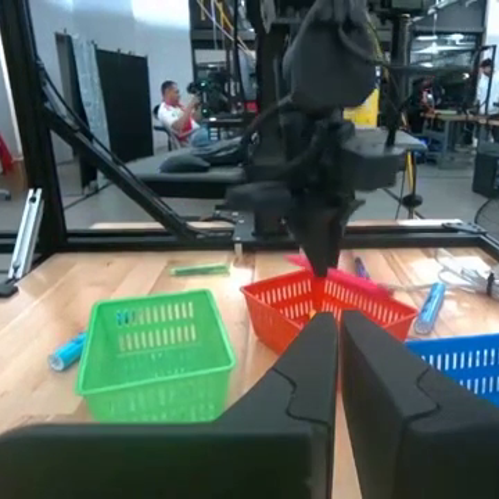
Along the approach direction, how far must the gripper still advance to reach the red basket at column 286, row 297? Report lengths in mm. 358mm
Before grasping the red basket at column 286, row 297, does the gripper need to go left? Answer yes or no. yes
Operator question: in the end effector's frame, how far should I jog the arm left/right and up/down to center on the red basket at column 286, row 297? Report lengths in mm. 21mm left and 167mm down
